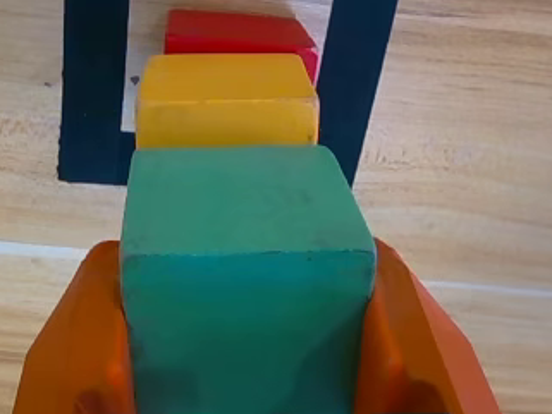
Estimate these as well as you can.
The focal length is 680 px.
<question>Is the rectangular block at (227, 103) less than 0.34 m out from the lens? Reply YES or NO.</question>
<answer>YES</answer>
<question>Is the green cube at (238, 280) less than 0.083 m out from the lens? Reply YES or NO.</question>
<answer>NO</answer>
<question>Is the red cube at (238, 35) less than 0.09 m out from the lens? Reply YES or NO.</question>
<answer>NO</answer>
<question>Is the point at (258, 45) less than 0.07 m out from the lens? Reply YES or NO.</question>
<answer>NO</answer>
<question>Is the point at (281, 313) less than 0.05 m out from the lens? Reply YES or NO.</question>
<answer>NO</answer>
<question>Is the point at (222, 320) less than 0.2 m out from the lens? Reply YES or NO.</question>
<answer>YES</answer>
